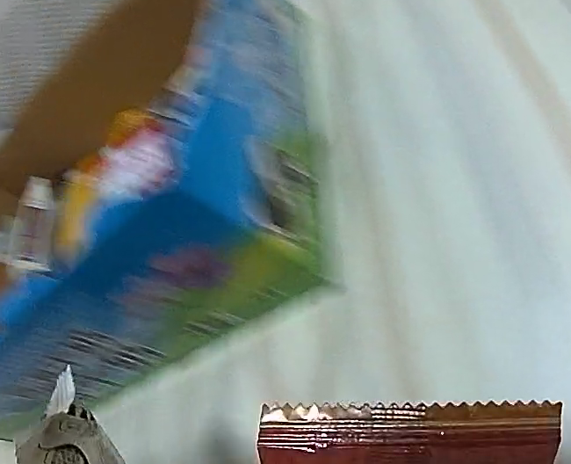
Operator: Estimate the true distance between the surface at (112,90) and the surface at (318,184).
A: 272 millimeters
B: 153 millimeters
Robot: A
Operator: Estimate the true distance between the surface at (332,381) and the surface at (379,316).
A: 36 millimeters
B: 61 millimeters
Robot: A
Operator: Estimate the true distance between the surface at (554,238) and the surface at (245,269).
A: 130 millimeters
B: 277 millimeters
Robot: A
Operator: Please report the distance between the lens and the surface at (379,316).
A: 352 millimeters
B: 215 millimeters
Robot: B
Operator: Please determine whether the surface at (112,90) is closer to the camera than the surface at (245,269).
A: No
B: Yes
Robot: A
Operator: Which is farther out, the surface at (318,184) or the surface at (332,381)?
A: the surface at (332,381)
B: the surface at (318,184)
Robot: B
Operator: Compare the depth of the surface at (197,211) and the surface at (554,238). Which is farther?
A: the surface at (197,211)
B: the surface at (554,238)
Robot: A
